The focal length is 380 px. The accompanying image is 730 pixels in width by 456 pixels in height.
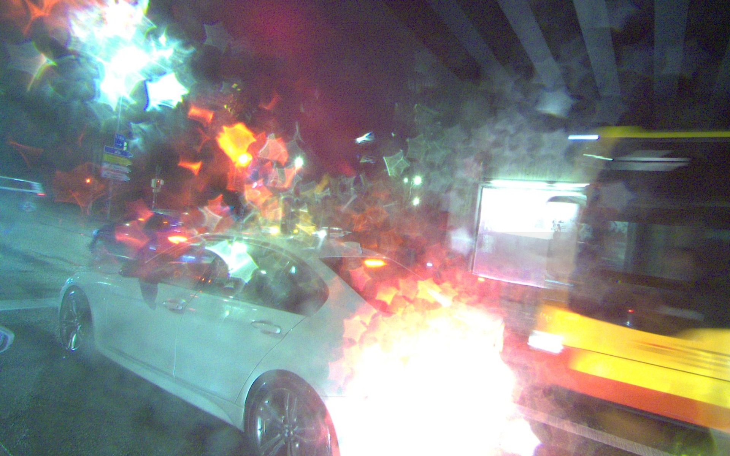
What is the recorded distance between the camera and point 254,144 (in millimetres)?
60425

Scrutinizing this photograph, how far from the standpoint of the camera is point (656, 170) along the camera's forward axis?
355 cm

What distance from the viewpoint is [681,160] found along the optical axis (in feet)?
11.2

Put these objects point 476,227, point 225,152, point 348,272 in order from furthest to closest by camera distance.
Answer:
point 225,152 > point 476,227 > point 348,272

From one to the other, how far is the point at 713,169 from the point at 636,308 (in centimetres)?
135

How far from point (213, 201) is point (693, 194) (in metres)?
54.6

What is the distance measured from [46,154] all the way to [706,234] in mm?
69529

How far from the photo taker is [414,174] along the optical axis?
1491 inches

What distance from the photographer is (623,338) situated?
3.55 m

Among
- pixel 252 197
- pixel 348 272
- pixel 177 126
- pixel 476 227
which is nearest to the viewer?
pixel 348 272

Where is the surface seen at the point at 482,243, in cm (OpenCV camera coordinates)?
(332, 13, 1075)

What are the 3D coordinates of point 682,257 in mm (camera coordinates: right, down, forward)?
(2920, 175, 3472)

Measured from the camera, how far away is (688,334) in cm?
337

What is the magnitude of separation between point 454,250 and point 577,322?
5682 millimetres

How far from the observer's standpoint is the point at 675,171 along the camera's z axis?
11.3ft

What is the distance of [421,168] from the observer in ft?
121

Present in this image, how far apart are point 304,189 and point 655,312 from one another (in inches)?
2978

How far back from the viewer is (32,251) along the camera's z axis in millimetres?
9652

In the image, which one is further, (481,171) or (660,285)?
(481,171)

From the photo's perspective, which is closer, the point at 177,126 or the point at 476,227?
the point at 476,227

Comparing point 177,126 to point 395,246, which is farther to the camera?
point 177,126

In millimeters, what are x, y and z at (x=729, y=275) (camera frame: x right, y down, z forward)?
(3175, 312, 3287)

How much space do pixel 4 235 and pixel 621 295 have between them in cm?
1612
